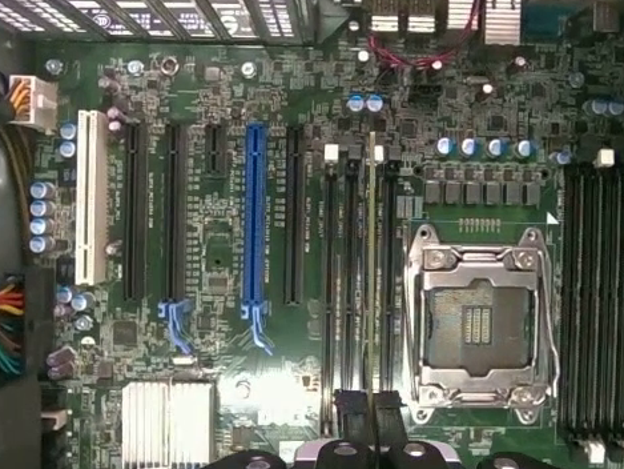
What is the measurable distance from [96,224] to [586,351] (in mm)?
259

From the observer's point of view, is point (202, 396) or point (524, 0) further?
point (202, 396)

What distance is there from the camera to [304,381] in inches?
10.91

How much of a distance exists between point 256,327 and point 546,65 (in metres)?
0.20

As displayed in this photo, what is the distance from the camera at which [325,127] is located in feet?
0.89

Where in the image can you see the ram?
(371,261)

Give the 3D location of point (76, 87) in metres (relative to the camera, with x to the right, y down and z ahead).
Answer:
(-0.122, -0.077, 0.275)

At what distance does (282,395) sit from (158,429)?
0.211 ft

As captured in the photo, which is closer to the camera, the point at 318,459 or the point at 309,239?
the point at 318,459

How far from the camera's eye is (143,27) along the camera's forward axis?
0.25 meters

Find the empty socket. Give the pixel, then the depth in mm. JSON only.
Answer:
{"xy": [479, 313], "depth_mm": 269}

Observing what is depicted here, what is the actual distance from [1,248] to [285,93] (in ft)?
0.52

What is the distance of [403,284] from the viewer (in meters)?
0.27

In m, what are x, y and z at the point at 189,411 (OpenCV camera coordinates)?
(-0.062, 0.089, 0.273)

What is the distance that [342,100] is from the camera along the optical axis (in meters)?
0.27

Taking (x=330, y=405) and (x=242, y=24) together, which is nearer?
(x=242, y=24)

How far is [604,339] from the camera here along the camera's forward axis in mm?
265

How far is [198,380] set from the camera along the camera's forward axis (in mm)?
279

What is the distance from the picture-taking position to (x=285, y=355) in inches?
10.90
